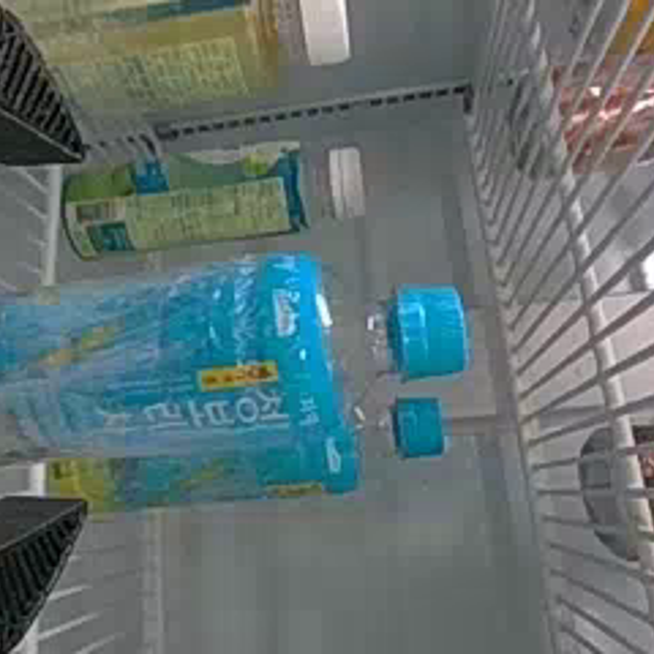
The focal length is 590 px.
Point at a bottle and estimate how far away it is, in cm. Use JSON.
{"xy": [213, 358], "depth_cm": 18.3}
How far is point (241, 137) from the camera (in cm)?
52.7
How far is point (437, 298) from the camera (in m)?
0.195
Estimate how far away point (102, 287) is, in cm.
20.5
